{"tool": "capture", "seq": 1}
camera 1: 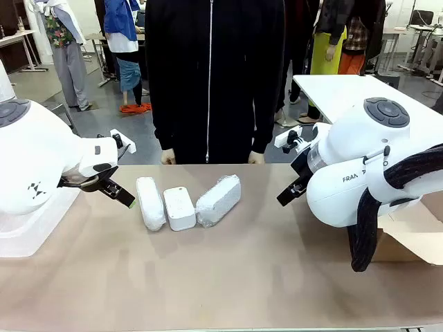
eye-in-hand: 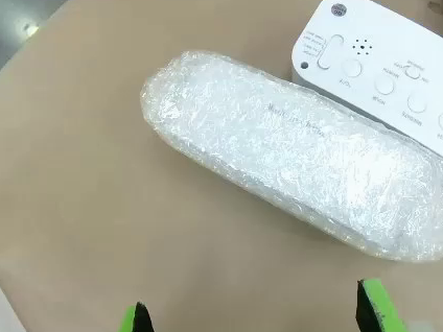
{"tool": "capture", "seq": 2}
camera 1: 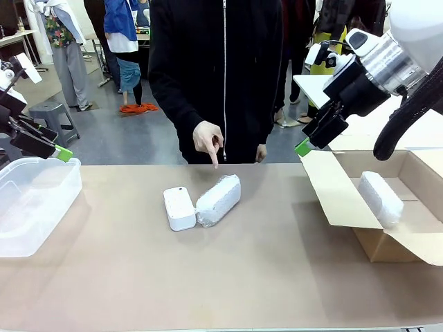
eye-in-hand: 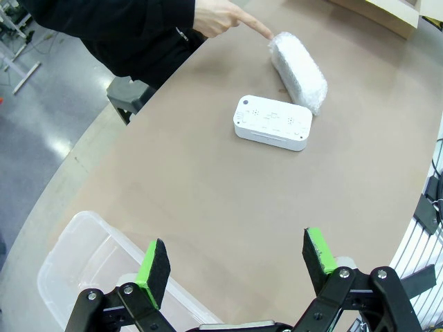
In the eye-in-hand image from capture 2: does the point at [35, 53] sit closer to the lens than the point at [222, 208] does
No
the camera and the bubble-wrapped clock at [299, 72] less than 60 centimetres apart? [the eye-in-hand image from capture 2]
Yes
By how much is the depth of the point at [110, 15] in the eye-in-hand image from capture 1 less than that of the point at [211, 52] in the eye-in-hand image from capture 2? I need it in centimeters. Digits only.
25.4
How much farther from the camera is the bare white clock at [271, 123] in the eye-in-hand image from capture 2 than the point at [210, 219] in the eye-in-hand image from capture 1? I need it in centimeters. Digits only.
17.0
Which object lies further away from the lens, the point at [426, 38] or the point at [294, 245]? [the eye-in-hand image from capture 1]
point at [294, 245]
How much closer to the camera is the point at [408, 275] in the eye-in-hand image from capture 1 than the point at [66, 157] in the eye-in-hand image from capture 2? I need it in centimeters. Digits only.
136.6
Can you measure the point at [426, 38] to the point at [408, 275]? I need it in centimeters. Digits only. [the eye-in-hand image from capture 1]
15.0
